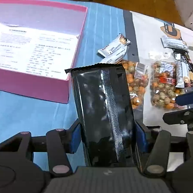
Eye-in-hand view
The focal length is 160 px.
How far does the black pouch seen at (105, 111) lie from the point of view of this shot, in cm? I'd say 13.3cm.
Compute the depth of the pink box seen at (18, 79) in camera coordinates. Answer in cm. 27.0cm from the camera.
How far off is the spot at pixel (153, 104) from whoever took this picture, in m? That's 0.365m.
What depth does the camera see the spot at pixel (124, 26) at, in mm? Close to 473mm.
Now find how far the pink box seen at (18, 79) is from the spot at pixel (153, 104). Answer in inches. About 11.7in apart.
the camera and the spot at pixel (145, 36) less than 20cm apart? No.
